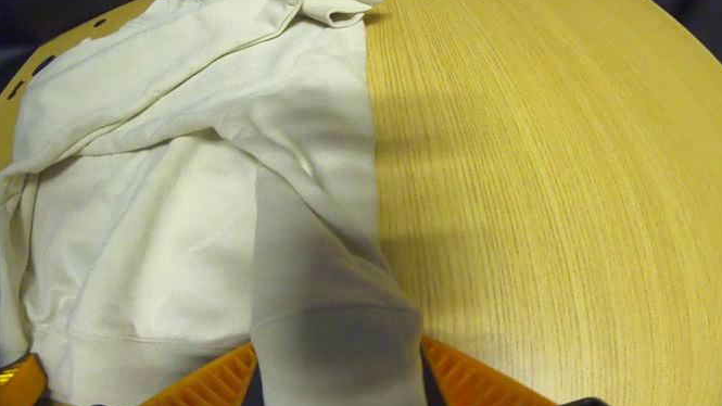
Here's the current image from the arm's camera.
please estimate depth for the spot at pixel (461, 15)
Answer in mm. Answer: approximately 261 mm
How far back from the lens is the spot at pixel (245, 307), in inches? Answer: approximately 5.8 in
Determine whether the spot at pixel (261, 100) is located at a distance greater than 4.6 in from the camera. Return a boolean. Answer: true
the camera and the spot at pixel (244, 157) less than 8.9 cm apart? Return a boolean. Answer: false
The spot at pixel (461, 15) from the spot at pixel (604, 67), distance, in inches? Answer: approximately 5.4 in
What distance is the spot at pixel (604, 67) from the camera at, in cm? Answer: approximately 21.7 cm
